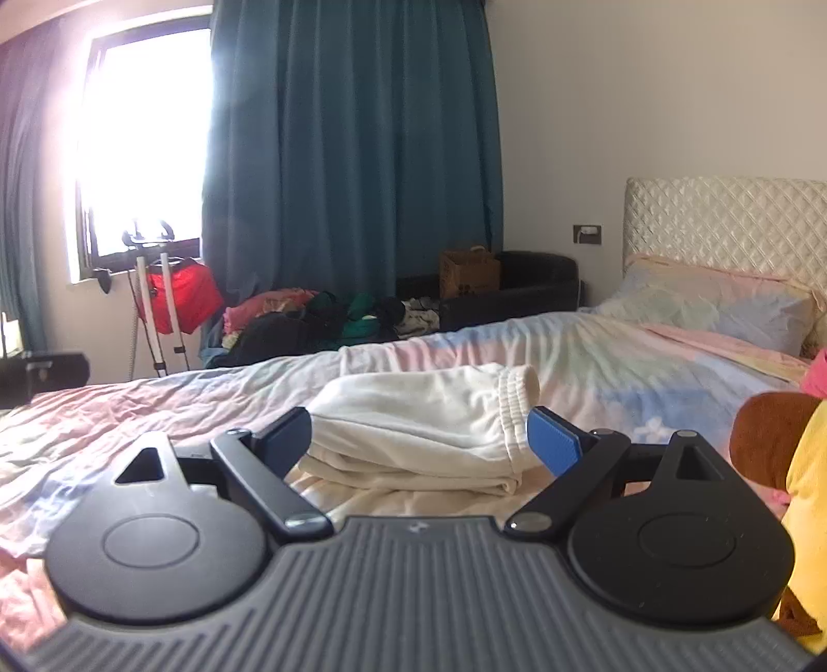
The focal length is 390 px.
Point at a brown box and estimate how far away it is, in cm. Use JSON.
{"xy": [467, 266], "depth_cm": 178.3}
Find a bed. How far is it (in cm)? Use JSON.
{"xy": [155, 409], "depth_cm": 62.4}
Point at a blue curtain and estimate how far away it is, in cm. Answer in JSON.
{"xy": [351, 145], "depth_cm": 172.6}
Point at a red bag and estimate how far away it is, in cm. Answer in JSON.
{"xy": [181, 295], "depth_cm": 131.5}
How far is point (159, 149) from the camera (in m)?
1.51
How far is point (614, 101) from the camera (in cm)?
121.6
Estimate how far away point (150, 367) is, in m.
1.57
